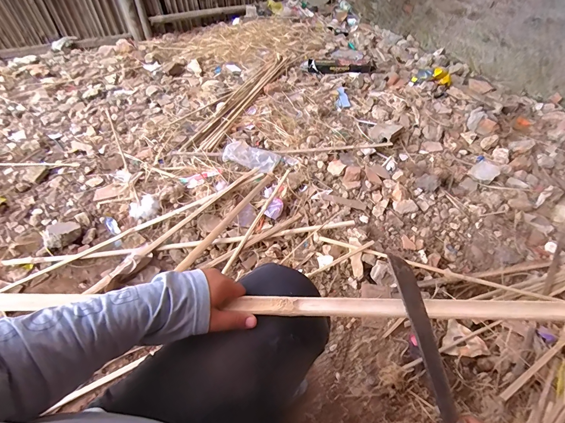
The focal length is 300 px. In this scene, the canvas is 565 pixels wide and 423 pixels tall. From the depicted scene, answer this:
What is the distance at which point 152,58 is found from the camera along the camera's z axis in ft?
5.760

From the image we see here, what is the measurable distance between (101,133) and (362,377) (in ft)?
4.327

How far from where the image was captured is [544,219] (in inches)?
43.29

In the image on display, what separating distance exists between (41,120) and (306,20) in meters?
1.758

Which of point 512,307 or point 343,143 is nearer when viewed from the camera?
point 512,307

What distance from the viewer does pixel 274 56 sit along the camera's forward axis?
71.89 inches

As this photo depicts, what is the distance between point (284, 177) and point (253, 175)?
0.366 ft

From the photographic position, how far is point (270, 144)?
1306mm

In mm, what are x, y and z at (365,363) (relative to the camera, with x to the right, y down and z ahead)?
(211, 389, 779)

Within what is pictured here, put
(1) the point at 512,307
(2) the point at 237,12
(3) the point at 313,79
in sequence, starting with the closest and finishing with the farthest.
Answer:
(1) the point at 512,307 < (3) the point at 313,79 < (2) the point at 237,12

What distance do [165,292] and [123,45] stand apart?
1.999 m

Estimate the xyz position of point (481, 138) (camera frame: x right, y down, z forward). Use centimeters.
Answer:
(89.6, -33.0, 136.7)

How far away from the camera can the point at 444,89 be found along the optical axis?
1.635m

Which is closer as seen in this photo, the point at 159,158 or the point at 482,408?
the point at 482,408

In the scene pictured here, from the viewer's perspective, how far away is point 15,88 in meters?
1.495

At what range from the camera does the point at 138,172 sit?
112.3 centimetres

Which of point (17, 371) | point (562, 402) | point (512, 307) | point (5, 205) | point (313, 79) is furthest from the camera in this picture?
point (313, 79)

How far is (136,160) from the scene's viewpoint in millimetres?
1186

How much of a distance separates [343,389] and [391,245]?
18.79 inches

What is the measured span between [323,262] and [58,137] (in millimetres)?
1213

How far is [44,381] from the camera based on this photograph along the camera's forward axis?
337 mm

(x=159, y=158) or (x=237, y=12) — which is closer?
(x=159, y=158)

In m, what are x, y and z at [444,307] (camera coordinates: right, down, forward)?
(0.223, 0.132, 0.419)
